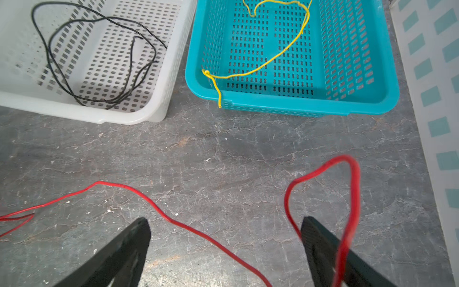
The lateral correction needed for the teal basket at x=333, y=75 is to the right.
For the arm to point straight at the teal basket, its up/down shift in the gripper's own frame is 5 cm up.
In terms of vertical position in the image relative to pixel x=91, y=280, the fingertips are further up.
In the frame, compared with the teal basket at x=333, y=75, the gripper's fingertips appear lower.
